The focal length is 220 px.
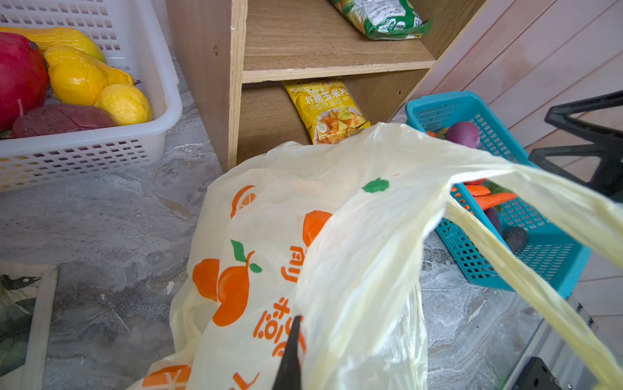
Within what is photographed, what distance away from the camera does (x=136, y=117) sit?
0.275 metres

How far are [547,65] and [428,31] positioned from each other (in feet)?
1.036

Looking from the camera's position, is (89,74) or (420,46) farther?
(420,46)

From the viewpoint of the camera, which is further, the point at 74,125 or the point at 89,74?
the point at 89,74

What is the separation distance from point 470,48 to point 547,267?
1.524ft

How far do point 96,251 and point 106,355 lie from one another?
10.2 cm

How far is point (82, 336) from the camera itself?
21.5 centimetres

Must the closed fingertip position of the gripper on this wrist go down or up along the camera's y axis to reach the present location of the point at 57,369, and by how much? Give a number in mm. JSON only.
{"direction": "down", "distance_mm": 95}

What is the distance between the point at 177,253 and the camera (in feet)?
0.886

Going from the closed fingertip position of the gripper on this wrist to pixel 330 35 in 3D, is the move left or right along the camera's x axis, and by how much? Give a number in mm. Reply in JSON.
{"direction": "right", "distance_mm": 30}

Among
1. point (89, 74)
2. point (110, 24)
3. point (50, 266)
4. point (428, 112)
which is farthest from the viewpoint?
point (428, 112)

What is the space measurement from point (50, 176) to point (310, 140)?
32.9cm

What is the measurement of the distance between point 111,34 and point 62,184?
224mm

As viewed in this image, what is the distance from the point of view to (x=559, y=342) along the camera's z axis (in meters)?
0.412

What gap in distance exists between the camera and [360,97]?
45.8 cm

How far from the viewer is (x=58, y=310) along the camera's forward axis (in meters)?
0.217

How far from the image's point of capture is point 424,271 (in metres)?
0.378

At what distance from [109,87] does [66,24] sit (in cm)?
13.8

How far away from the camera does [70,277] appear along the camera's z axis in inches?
9.05

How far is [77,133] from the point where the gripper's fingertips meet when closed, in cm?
24.3

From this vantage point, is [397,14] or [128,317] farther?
[397,14]

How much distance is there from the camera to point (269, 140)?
35.9 centimetres

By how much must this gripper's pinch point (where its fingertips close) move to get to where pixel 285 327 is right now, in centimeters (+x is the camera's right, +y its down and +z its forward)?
(-1.0, 1.5, 2.8)

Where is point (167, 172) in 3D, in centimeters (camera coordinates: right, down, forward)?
(-19.3, -3.8, 30.6)

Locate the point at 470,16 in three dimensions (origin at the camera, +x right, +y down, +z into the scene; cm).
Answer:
(21.2, -22.0, 27.8)

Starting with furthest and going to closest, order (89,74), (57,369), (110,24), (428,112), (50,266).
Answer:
(428,112) > (110,24) > (89,74) > (50,266) > (57,369)

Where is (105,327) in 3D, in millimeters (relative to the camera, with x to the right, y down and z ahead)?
(-204, 121, 223)
